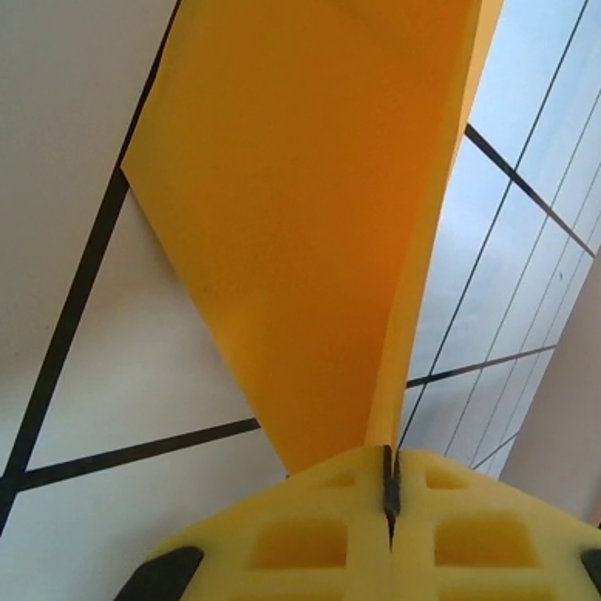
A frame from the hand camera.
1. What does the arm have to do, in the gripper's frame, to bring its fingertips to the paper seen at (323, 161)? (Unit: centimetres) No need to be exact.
1 centimetre to the left, then 4 centimetres up, then 3 centimetres forward.
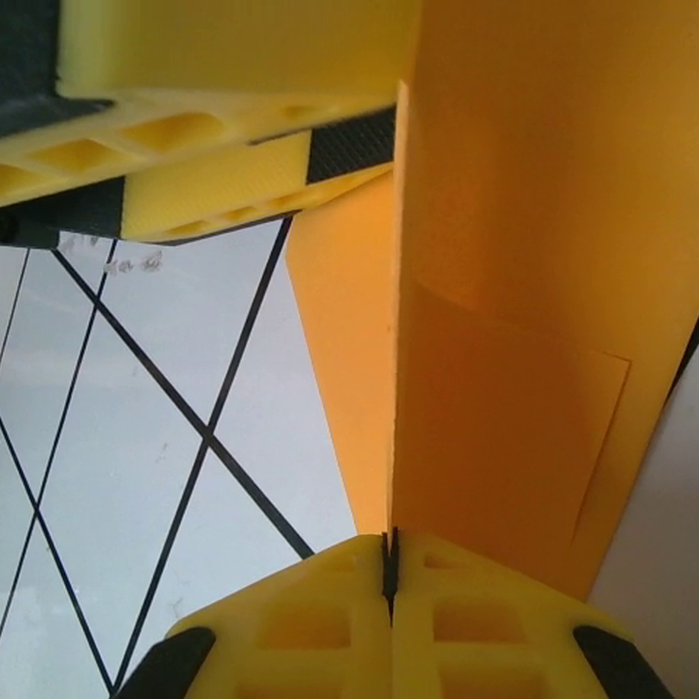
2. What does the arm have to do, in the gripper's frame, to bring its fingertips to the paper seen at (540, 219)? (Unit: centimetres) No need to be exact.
2 centimetres to the right, then 5 centimetres up, then 3 centimetres forward.
